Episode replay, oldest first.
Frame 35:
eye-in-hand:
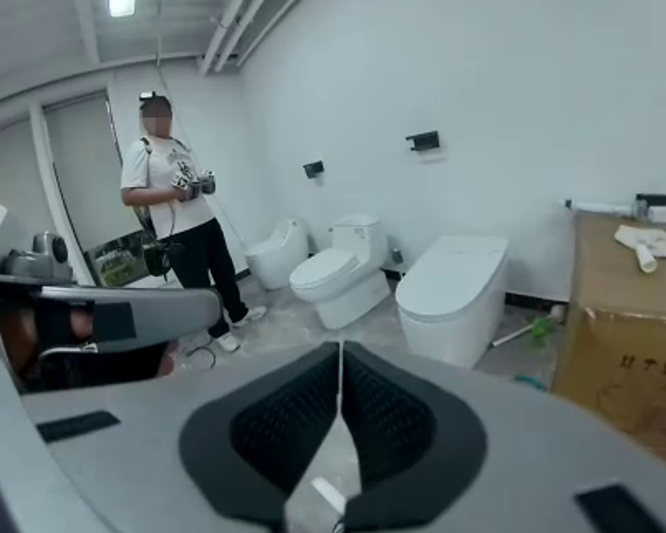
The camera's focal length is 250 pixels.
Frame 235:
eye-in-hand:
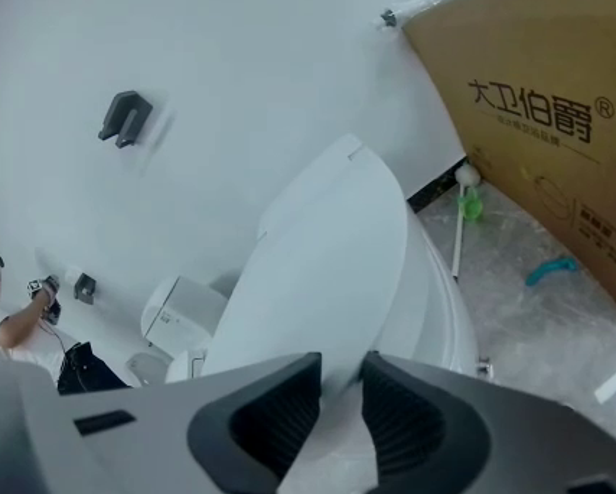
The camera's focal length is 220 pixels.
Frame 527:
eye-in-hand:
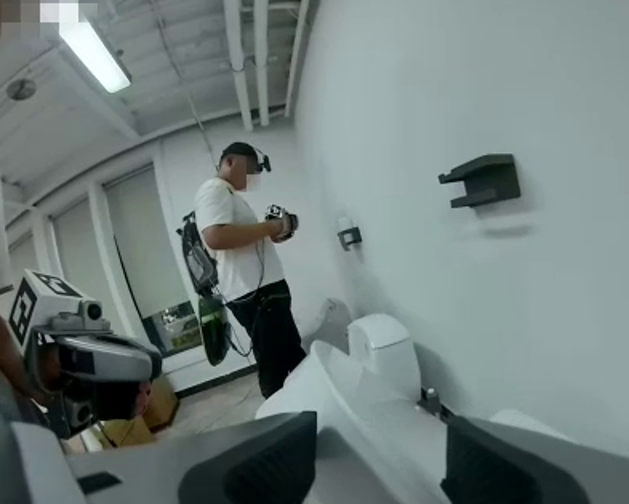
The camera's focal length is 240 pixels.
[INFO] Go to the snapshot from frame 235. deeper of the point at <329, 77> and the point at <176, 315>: the point at <176, 315>
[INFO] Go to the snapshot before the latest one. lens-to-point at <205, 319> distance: 0.81 m
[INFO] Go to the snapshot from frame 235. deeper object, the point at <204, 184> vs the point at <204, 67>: the point at <204, 184>
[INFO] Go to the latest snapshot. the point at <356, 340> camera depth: 1.03 m
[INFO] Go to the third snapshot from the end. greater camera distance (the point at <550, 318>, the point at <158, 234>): the point at <158, 234>
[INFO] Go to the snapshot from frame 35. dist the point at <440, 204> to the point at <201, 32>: 2.95 m
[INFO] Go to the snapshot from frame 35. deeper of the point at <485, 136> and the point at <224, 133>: the point at <224, 133>
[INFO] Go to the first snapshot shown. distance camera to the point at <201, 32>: 1.76 m
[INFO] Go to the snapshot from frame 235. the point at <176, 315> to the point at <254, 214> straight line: 0.49 m
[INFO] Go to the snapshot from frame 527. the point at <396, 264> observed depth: 1.12 m
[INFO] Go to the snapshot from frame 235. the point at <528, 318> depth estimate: 0.38 m
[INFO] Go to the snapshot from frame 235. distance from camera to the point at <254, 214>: 0.87 m
